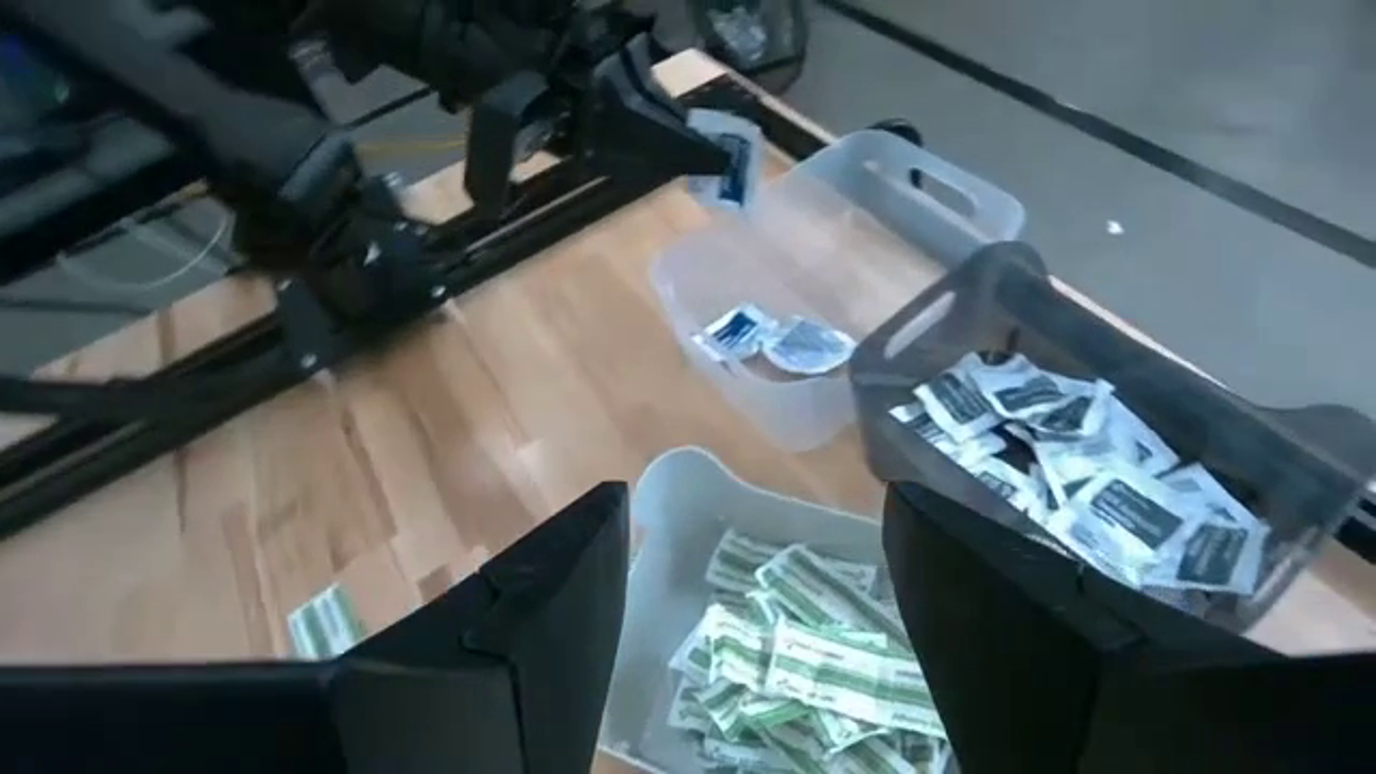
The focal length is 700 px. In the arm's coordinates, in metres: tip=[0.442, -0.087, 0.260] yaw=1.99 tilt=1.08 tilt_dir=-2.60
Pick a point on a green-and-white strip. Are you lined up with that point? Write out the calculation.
Green-and-white strip: pixel (323, 622)
Spot straight below the gripper: below the picture
Gap right in the picture ~ -0.302 m
Gap up in the picture ~ 0.104 m
Picture right, in the arm's axes = (cos(yaw), sin(yaw)) = (cos(1.99), sin(1.99)) = (-0.407, 0.913)
Picture up, in the arm's axes = (-sin(yaw), cos(yaw)) = (-0.913, -0.407)
Move = gap right * picture right + gap up * picture up = -0.302 * (-0.407, 0.913) + 0.104 * (-0.913, -0.407) = (0.028, -0.318) m
New position = tip + move = (0.442, -0.087) + (0.028, -0.318) = (0.470, -0.405) m
Length of the move = sqrt(0.028**2 + (-0.318)**2) = 0.319 m
Lined up (within 0.02 m)? 0.319 >= 0.02, so no
